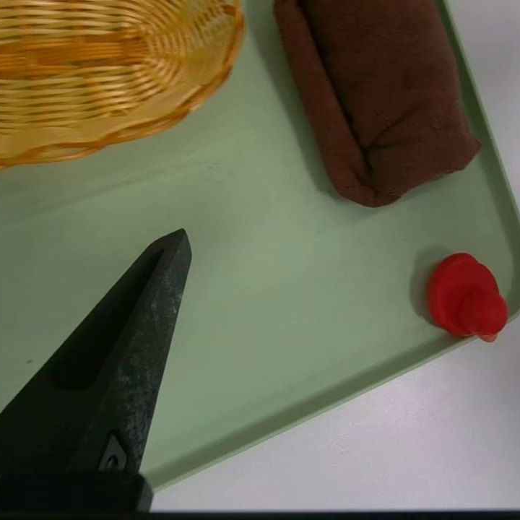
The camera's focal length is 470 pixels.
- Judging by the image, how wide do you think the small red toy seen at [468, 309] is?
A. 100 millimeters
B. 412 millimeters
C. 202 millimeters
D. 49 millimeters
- D
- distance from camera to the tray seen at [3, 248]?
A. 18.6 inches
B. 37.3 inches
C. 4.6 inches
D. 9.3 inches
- D
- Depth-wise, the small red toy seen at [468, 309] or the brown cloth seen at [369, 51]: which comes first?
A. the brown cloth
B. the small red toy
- A
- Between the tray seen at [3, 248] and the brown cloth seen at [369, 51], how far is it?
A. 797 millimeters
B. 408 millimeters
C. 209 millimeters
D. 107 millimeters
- C
